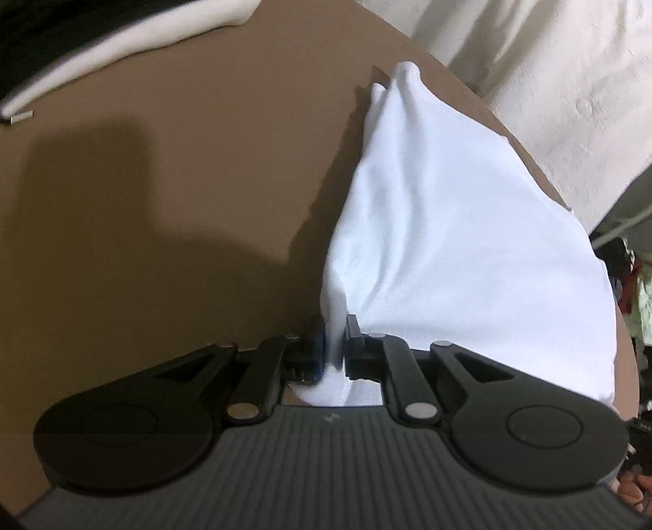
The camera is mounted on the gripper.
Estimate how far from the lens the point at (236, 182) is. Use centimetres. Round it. 16
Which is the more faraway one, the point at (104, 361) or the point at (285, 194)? point at (285, 194)
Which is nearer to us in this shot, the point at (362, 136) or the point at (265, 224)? point at (265, 224)
